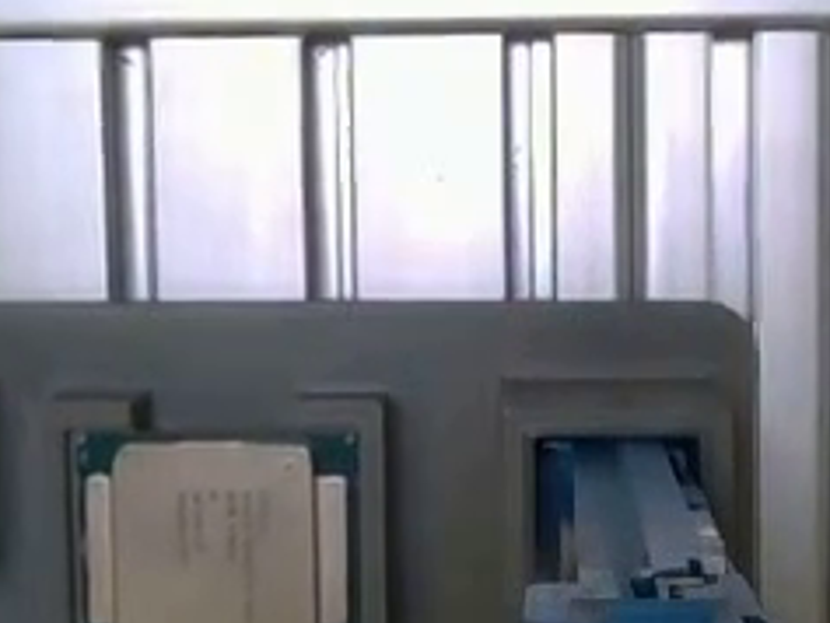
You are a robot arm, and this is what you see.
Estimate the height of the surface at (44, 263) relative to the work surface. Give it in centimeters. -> 0.0 centimeters
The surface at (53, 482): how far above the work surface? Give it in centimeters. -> 1.6 centimeters
